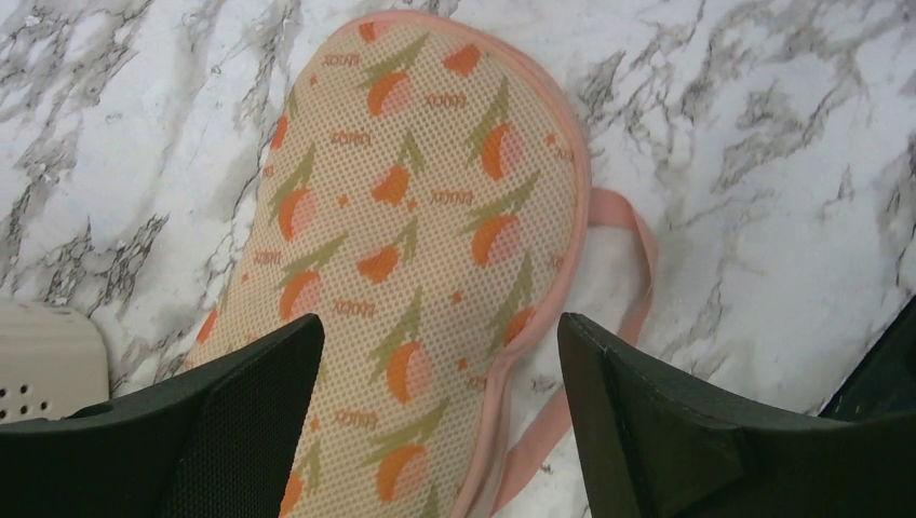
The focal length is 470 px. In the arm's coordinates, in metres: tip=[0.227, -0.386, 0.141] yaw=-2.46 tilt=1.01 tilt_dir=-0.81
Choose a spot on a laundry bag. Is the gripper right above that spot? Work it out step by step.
Laundry bag: at (411, 248)
Going straight down, the gripper lands at: (466, 324)
Offset right in the picture ≈ -0.028 m
Offset up in the picture ≈ 0.037 m
Picture right, in the arm's axes = (cos(yaw), sin(yaw)) = (cos(-2.46), sin(-2.46)) = (-0.777, -0.630)
Picture up, in the arm's axes = (-sin(yaw), cos(yaw)) = (0.630, -0.777)
Move = offset right · picture right + offset up · picture up = -0.028 · (-0.777, -0.630) + 0.037 · (0.630, -0.777) = (0.045, -0.011) m
New position = tip + move = (0.227, -0.386) + (0.045, -0.011) = (0.272, -0.397) m
Length of the move = √(0.045² + (-0.011)²) = 0.046 m
Lined up (within 0.02 m)? 0.046 ≥ 0.02, so no
